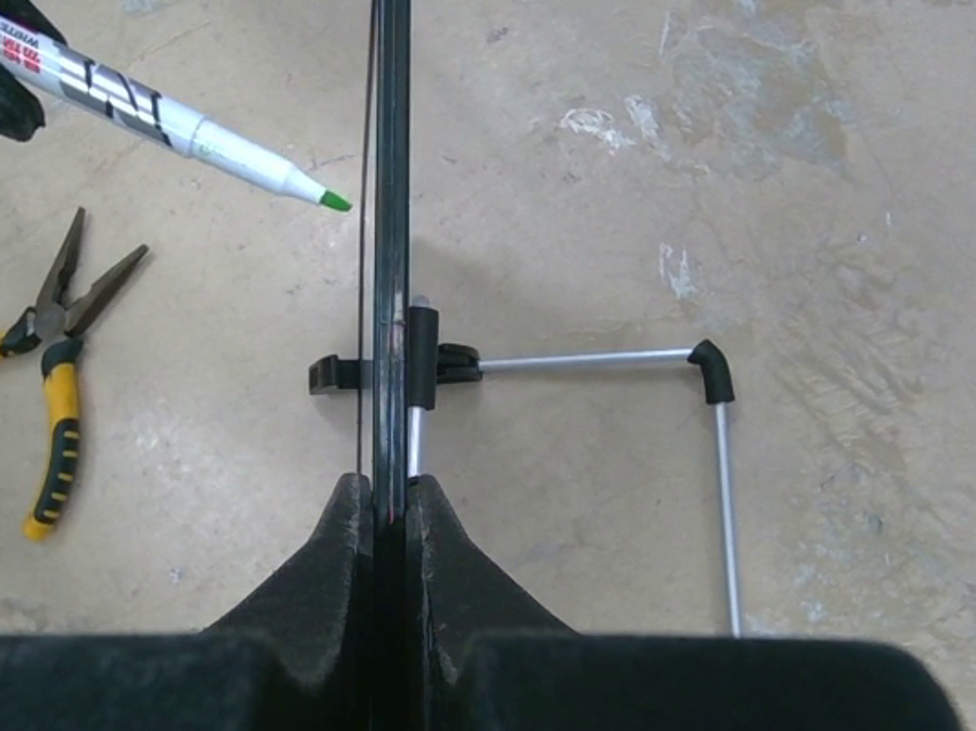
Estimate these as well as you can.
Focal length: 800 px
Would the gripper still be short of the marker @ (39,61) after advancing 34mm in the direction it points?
Yes

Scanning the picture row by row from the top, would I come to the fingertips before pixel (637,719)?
Yes

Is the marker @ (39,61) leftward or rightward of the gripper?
left

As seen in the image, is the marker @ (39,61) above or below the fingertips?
Above

